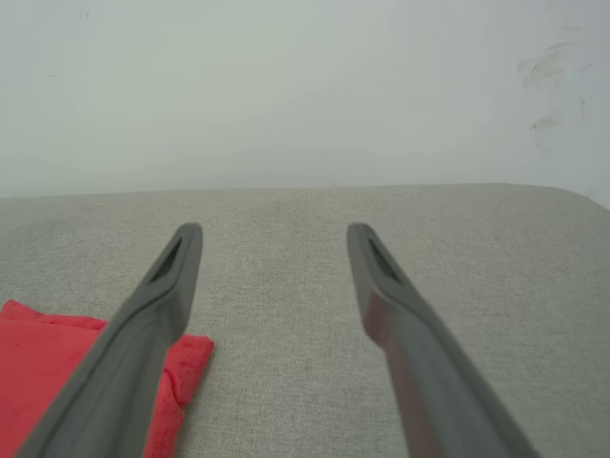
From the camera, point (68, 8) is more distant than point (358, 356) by 27.1 cm.
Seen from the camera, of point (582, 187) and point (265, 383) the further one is point (582, 187).
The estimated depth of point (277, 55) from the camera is 58.6 cm.
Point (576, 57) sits 57.6 cm from the camera.
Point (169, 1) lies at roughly 54.3 cm from the camera.
